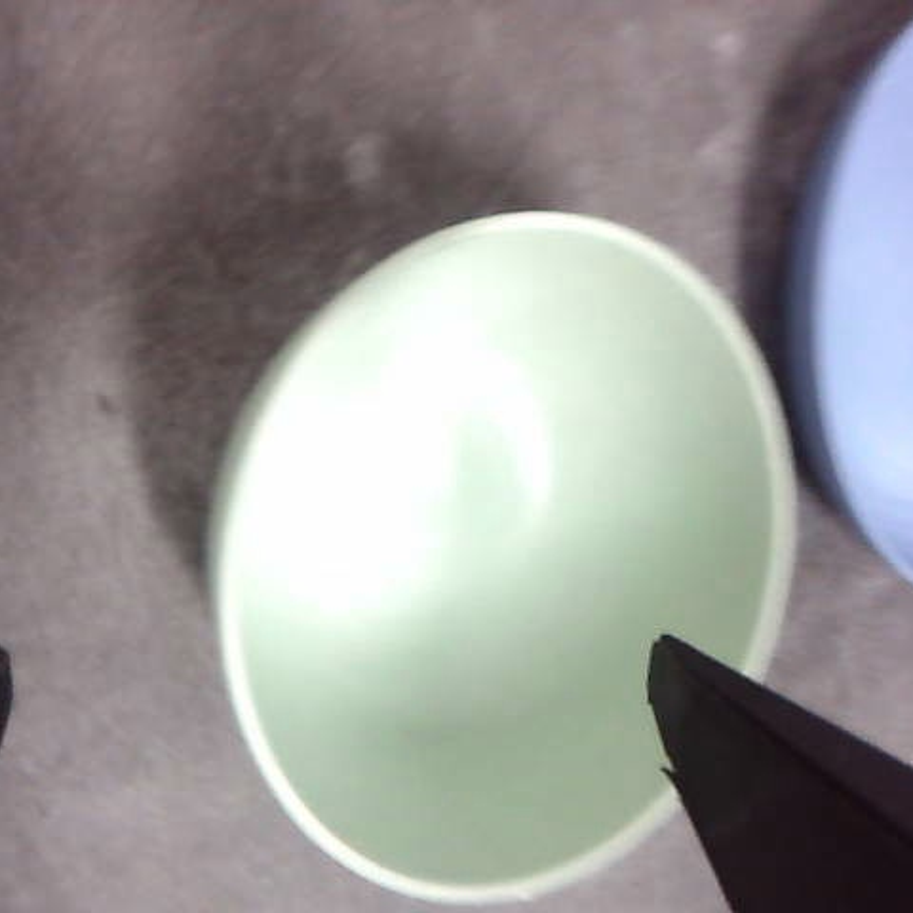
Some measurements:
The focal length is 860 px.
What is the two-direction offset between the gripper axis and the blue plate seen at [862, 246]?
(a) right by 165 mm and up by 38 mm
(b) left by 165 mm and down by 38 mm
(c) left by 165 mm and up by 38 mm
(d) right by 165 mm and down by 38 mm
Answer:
a
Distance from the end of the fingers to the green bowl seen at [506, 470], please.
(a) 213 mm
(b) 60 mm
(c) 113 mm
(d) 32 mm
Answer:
c
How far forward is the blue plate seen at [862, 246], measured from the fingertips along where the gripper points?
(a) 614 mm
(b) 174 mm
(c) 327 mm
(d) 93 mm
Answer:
b
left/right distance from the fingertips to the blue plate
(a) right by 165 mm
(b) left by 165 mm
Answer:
a
